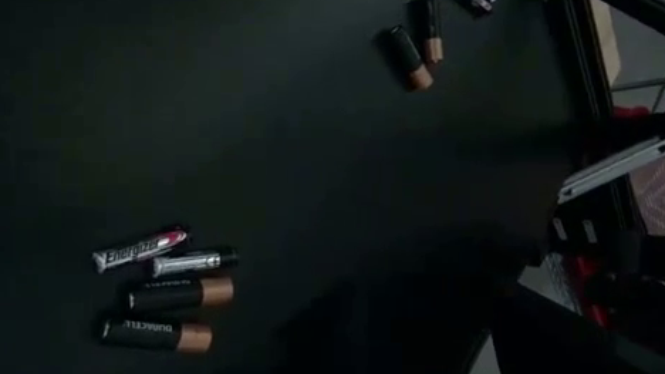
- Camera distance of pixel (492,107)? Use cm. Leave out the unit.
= 42.8
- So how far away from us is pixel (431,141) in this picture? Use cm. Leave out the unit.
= 36.9
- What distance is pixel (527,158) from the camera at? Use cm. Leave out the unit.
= 47.5
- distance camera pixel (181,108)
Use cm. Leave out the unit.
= 24.1
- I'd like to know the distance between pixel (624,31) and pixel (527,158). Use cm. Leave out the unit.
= 335.1
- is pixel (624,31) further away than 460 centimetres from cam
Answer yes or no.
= no
